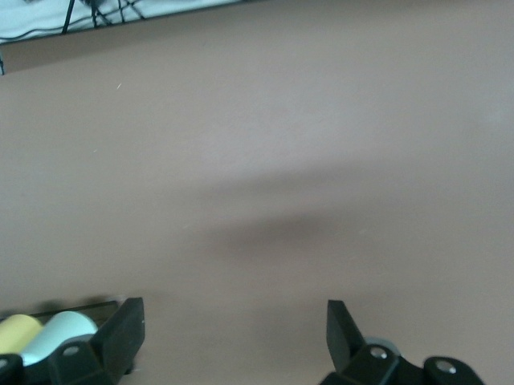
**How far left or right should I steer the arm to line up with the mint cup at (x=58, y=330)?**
10.6 inches left

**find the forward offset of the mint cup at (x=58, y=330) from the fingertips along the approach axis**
9.9 inches

